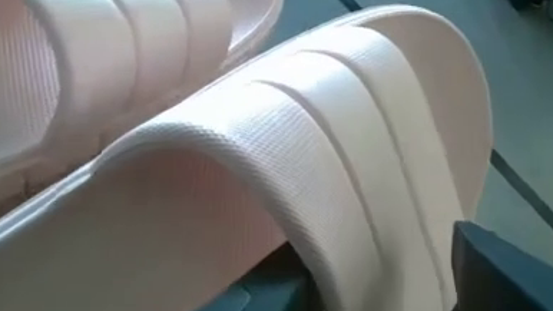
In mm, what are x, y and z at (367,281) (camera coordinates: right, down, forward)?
(19, 26, 94)

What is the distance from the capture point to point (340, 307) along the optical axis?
84 mm

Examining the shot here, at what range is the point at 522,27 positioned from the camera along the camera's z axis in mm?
2299

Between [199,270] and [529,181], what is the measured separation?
191.5 centimetres

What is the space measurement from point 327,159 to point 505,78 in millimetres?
2250

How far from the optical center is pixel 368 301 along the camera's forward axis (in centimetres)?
9.4

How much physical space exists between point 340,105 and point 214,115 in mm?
29

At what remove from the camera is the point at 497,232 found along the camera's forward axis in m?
1.56

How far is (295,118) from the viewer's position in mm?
93

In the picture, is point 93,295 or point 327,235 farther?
point 93,295

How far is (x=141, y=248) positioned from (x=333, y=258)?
0.249ft

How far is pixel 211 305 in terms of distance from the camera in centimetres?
6.8

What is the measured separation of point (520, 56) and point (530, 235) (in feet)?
3.35

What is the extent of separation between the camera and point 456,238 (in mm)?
97

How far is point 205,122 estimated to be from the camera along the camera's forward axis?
3.39 inches

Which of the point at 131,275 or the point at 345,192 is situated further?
the point at 131,275

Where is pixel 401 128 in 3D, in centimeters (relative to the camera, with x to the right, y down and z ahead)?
(3.3, -0.7, 11.7)

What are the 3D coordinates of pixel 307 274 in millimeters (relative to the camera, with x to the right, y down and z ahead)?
(6, 20, 79)

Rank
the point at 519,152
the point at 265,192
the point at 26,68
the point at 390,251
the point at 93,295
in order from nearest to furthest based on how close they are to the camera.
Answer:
the point at 265,192 < the point at 390,251 < the point at 93,295 < the point at 26,68 < the point at 519,152

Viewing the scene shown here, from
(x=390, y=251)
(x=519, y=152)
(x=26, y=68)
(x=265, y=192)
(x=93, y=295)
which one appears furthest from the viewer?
(x=519, y=152)

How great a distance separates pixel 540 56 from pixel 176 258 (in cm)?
257.0

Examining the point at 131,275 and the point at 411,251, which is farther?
the point at 131,275

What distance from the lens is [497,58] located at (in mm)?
2105
